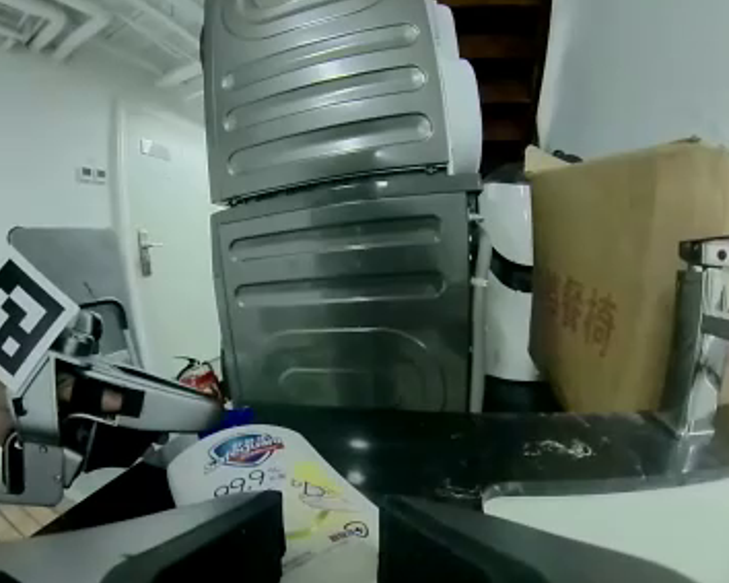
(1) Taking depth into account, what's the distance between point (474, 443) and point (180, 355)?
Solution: Around 99 inches.
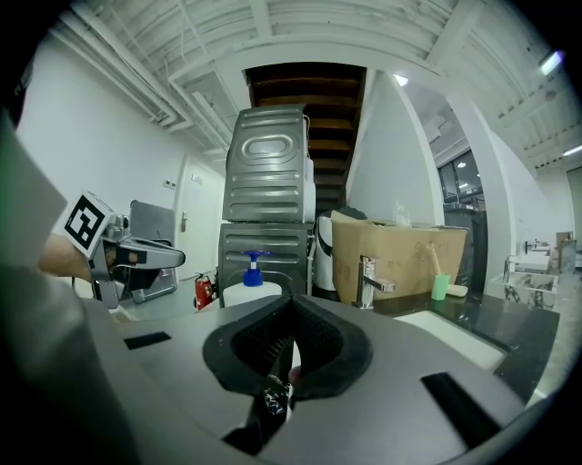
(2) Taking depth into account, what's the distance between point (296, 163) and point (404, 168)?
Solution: Around 33 inches.
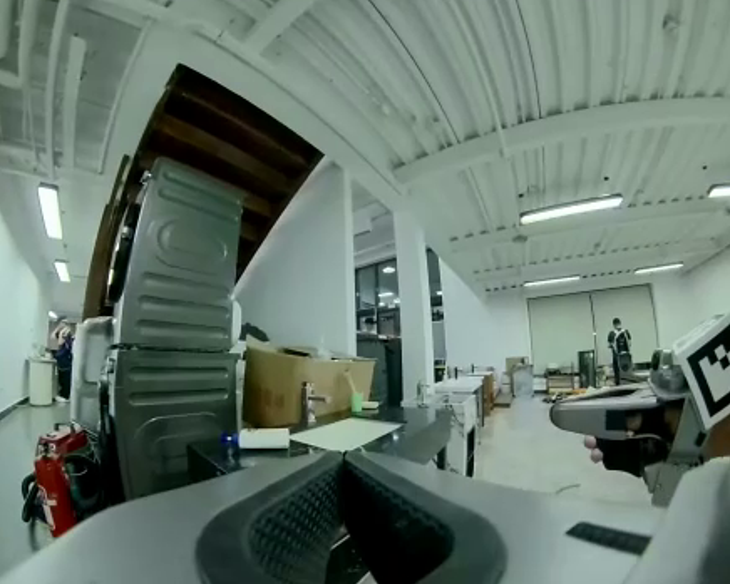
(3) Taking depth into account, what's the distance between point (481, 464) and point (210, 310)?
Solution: Around 106 inches.
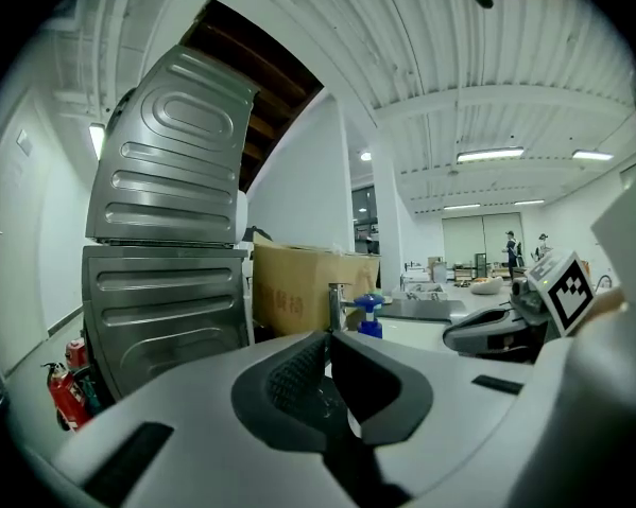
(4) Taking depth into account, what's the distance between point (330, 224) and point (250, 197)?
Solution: Around 51 inches.
